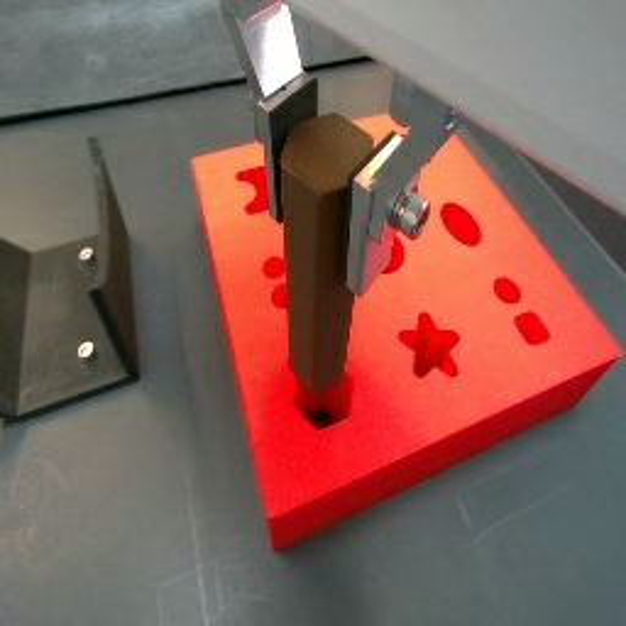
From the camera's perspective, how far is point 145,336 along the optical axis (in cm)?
28.7

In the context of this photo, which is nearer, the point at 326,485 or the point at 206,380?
the point at 326,485

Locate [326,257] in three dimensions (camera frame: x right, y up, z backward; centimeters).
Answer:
(0.7, 1.5, -13.5)

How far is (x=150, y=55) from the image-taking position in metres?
0.437

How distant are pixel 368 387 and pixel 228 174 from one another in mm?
173

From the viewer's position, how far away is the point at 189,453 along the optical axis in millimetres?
245

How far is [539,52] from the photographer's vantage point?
2.37 inches

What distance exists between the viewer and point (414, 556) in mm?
220

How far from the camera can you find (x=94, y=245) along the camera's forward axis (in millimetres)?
319

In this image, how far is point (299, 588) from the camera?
0.690 feet

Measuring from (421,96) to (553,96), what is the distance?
3.5 cm

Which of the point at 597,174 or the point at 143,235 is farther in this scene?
the point at 143,235

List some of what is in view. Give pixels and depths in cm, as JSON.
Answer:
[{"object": "rod", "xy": [316, 270], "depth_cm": 13.8}, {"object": "red block", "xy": [490, 368], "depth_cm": 22.5}]

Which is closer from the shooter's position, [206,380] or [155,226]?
[206,380]

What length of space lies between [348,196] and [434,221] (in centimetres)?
18.5

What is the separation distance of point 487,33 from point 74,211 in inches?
14.86

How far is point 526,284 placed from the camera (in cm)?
25.8

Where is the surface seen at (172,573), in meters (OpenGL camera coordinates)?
(-0.075, -0.109, -0.211)
